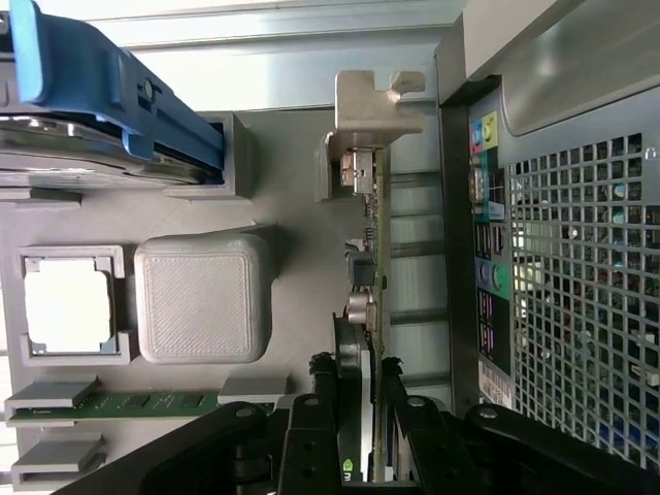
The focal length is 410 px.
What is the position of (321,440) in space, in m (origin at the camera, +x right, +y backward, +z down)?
(-0.002, -0.086, 0.040)

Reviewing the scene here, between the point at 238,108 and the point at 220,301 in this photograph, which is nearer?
the point at 220,301

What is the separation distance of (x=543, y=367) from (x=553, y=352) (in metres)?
0.011

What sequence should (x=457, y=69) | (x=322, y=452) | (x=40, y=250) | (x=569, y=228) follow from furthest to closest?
(x=40, y=250) → (x=457, y=69) → (x=569, y=228) → (x=322, y=452)

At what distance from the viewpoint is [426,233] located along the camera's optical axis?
0.235 m

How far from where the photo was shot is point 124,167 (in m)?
0.120

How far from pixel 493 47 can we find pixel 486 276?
4.26 inches

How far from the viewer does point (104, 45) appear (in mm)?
76

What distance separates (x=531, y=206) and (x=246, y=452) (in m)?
0.134

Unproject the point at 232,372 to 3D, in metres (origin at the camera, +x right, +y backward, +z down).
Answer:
(-0.056, -0.235, 0.070)

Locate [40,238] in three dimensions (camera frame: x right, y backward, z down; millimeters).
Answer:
(-160, -224, -8)

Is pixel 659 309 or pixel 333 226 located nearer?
pixel 659 309

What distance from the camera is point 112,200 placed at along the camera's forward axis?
0.733ft

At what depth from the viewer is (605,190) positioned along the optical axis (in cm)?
11.6

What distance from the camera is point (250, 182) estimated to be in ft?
0.712

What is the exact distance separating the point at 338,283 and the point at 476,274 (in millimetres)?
75

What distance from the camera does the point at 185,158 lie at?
142mm

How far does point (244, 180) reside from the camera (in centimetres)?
20.4

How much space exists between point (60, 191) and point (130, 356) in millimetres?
94

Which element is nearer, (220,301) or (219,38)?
(220,301)

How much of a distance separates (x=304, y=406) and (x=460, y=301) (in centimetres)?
14.0

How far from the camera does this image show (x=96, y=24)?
0.725 ft

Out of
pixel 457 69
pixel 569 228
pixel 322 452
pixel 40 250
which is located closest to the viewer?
pixel 322 452
